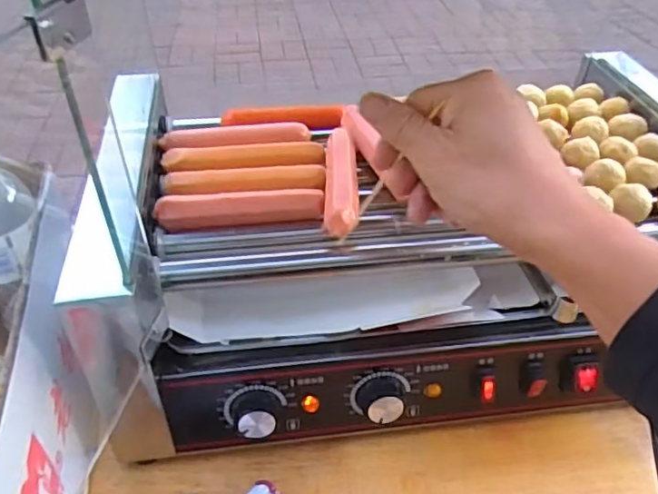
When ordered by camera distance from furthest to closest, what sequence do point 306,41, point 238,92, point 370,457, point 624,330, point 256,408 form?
1. point 306,41
2. point 238,92
3. point 370,457
4. point 256,408
5. point 624,330

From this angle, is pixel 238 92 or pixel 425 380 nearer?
pixel 425 380

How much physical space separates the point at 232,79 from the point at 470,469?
2.154m

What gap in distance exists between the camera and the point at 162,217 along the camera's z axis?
457 millimetres

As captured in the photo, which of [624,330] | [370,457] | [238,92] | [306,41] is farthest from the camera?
[306,41]

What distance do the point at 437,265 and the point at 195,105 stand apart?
6.327 feet

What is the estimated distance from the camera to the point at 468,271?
49.6cm

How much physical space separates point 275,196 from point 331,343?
5.13 inches

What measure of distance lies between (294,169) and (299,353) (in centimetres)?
16.0

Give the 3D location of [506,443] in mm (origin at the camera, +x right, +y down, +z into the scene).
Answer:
(163, 181, 535)

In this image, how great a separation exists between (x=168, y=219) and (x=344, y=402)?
0.703ft

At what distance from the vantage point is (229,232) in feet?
1.548

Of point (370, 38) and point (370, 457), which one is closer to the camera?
point (370, 457)

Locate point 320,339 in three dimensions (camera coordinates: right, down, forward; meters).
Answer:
(-0.007, 0.076, 0.478)

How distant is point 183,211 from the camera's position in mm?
462

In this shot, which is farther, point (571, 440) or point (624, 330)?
point (571, 440)

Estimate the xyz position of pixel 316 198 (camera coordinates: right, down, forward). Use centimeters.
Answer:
(-1.1, -4.0, 47.7)

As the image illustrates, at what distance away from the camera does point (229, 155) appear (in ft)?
1.704

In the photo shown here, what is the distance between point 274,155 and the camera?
20.53 inches

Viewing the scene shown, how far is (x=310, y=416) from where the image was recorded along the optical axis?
19.60 inches

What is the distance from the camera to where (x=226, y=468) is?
20.32 inches

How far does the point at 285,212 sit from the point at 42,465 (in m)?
0.249

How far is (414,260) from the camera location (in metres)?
0.460
